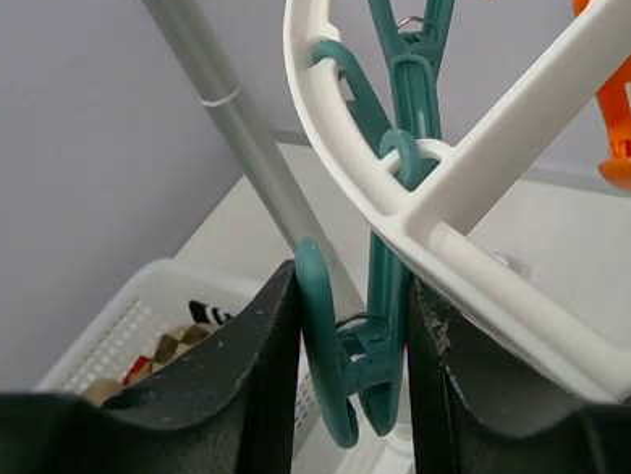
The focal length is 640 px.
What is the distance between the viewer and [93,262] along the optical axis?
2.846 feet

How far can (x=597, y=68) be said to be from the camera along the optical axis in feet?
0.397

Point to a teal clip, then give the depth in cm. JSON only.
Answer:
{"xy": [369, 366], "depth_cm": 14.4}

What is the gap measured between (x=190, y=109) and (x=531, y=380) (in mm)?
889

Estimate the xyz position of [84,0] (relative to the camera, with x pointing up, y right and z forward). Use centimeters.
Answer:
(28.8, -28.0, 77.6)

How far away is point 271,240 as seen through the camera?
81.2cm

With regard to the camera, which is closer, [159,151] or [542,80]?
[542,80]

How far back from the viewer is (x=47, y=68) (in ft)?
2.508

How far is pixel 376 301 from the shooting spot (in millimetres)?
149

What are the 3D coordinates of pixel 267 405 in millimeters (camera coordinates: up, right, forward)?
(-21, -6, 83)

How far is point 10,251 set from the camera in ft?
2.570

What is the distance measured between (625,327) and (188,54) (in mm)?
448

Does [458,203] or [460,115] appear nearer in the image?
[458,203]

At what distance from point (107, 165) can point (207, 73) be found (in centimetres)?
61.2

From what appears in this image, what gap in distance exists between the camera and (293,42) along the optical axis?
0.494 feet

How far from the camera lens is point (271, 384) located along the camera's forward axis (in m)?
0.084

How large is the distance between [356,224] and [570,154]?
25.8 cm

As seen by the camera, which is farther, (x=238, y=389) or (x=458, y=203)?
(x=458, y=203)
